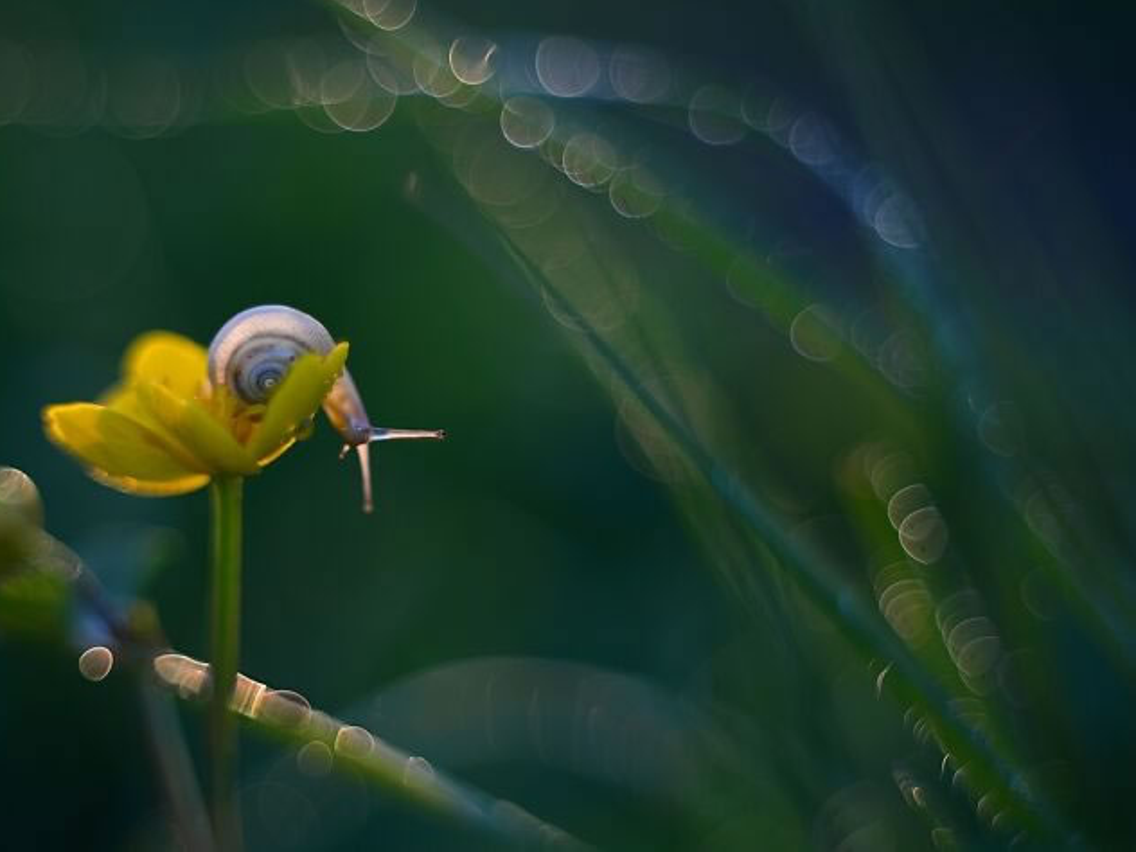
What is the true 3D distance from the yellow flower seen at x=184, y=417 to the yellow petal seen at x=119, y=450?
0.6 cm.
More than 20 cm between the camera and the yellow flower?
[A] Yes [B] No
B
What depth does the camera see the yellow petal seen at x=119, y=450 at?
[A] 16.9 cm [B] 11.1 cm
A
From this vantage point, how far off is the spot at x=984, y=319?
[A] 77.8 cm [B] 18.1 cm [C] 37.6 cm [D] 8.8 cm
B
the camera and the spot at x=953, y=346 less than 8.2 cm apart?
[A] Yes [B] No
B
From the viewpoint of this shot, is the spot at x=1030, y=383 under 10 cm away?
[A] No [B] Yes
A
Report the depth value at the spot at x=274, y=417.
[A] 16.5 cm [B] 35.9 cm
A
